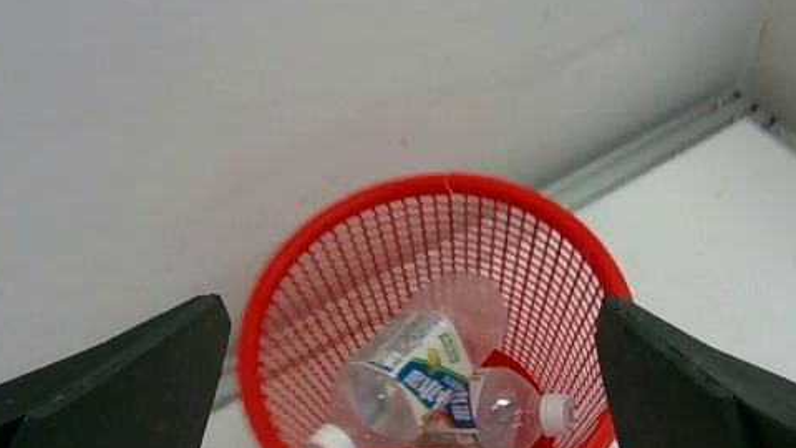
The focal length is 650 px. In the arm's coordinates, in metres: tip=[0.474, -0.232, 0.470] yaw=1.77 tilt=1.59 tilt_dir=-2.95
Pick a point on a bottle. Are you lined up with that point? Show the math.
Bottle: pixel (425, 352)
Going straight down, the gripper lands: below the image
Error right in the image ≈ -0.020 m
Error up in the image ≈ 0.150 m
Image right, in the arm's axes = (cos(yaw), sin(yaw)) = (cos(1.77), sin(1.77)) = (-0.198, 0.980)
Image up, in the arm's axes = (-sin(yaw), cos(yaw)) = (-0.980, -0.198)
Move = error right × image right + error up × image up = -0.020 × (-0.198, 0.980) + 0.150 × (-0.980, -0.198) = (-0.143, -0.049) m
New position = tip + move = (0.474, -0.232) + (-0.143, -0.049) = (0.331, -0.281) m
Length of the move = √((-0.143)² + (-0.049)²) = 0.151 m
Lined up (within 0.02 m)? 0.151 ≥ 0.02, so no
